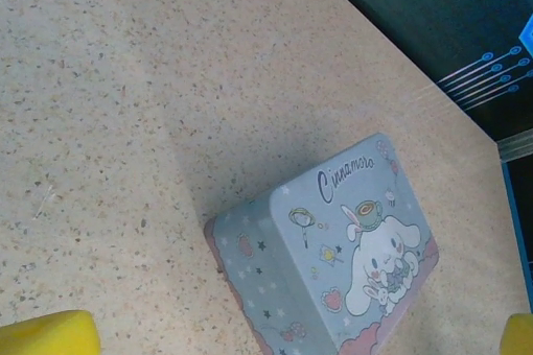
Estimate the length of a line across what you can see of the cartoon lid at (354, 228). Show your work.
Actual span ≈ 12.3 cm
Edge pixels: (321, 165), (399, 312)
Apparent span = √((399 − 321)² + (312 − 165)²) = 166 px
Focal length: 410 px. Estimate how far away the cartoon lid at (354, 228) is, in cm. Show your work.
Depth = focal length × actual span / apparent span = 410 × 12.3 / 166 = 30.4 cm
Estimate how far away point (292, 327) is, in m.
0.264
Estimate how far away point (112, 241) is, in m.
0.245
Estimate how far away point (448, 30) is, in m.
0.642
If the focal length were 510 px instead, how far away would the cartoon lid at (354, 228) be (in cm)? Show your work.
Depth = focal length × actual span / apparent span = 510 × 12.3 / 166 = 37.8 cm
